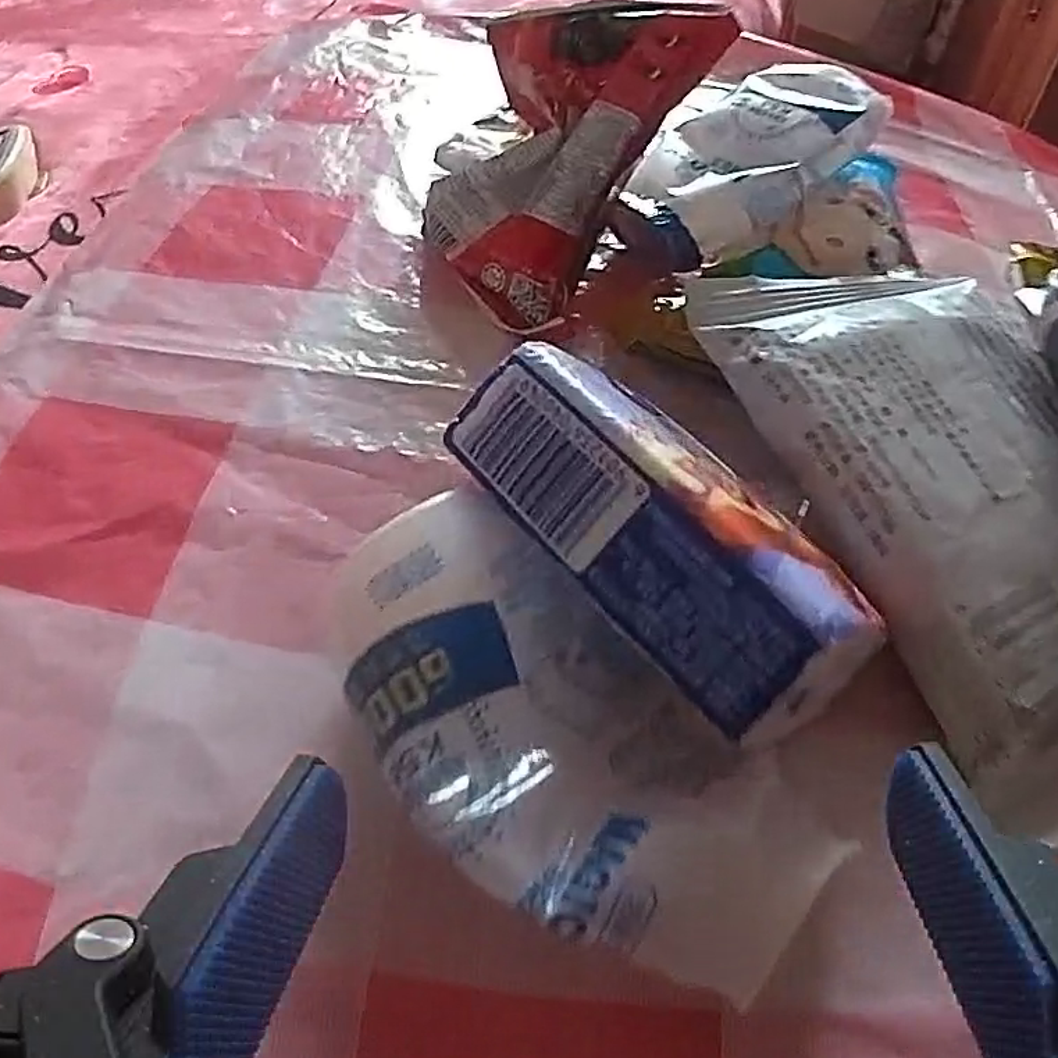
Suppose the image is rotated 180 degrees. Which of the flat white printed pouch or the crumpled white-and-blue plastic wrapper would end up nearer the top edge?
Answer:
The crumpled white-and-blue plastic wrapper.
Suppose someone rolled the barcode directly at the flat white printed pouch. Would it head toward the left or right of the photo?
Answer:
Right.
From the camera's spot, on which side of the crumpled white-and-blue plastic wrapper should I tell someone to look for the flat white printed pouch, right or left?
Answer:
Right.
